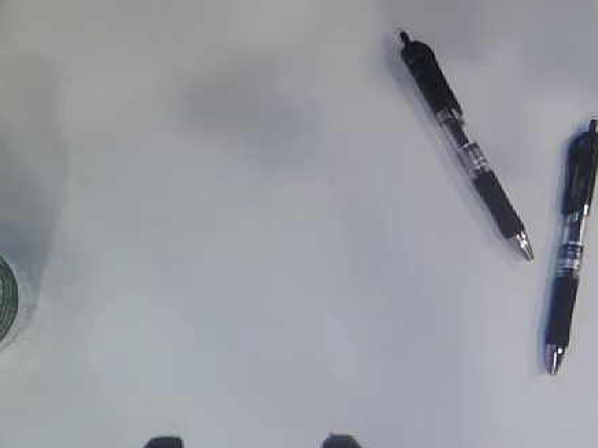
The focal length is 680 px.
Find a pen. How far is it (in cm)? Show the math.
Position in the image: (419, 58)
Endpoints: (405, 32), (529, 260)
Size in pixels = sqrt((529 - 405)**2 + (260 - 32)**2) = 260 px
Real size ~ 14.7 cm
Depth = focal length * real size / size in pixels = 680 * 14.7 / 260 = 38.4 cm
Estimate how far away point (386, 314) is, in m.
0.375
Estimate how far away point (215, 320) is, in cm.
36.9
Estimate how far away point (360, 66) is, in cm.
39.2
